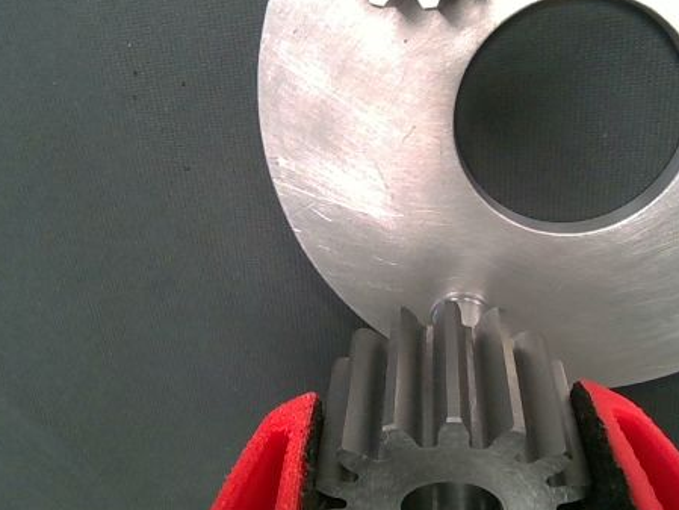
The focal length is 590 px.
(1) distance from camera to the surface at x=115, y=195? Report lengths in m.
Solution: 0.161
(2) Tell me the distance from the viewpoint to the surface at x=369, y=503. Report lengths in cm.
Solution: 8.7
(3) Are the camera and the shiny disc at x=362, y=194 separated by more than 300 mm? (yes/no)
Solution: no
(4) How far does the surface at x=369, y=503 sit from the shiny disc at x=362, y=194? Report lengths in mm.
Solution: 73
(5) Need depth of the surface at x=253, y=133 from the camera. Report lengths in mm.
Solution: 145
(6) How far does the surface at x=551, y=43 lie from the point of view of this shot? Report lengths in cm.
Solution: 12.2
